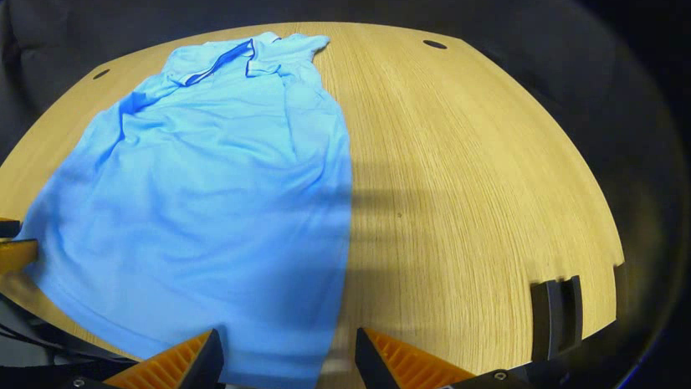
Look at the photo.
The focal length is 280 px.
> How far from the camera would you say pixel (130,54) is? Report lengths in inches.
19.2 inches
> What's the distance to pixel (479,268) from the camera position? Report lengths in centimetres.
16.9 centimetres
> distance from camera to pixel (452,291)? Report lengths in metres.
0.157 metres
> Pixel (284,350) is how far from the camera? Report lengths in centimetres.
12.2 centimetres
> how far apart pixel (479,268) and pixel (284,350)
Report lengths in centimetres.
14.3 centimetres
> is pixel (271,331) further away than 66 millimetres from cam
yes
